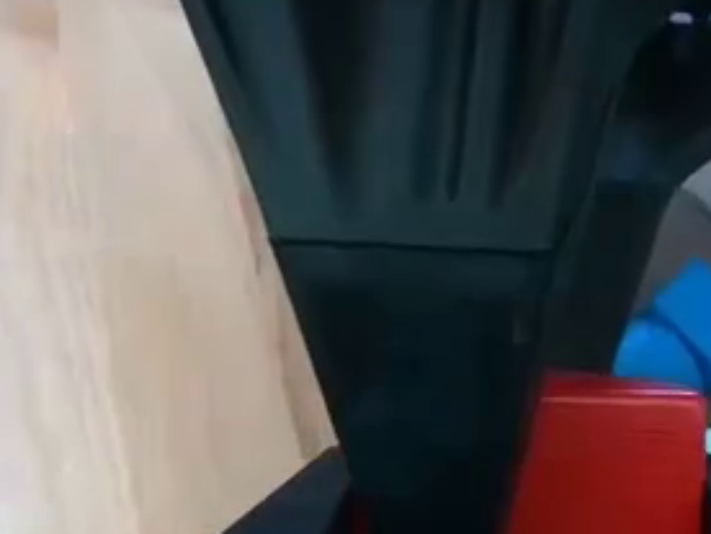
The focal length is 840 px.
est. distance the red block at (598,514) to the spot at pixel (124,168): 22.1 centimeters
camera-to-spot at pixel (292,197) distance: 8.0 centimeters
straight-line distance the spot at pixel (207,530) to the spot at pixel (258,308): 7.0 centimeters
camera depth of the red block at (598,514): 8.5 centimeters
range the spot at pixel (153,199) to the spot at pixel (292,197): 20.1 centimeters
distance from camera to the spot at pixel (261,414): 24.2 centimeters
distant one of the spot at pixel (413,285), the spot at pixel (153,199): The spot at pixel (153,199)
distance from the spot at pixel (413,285) to the spot at pixel (261,414): 17.1 centimeters
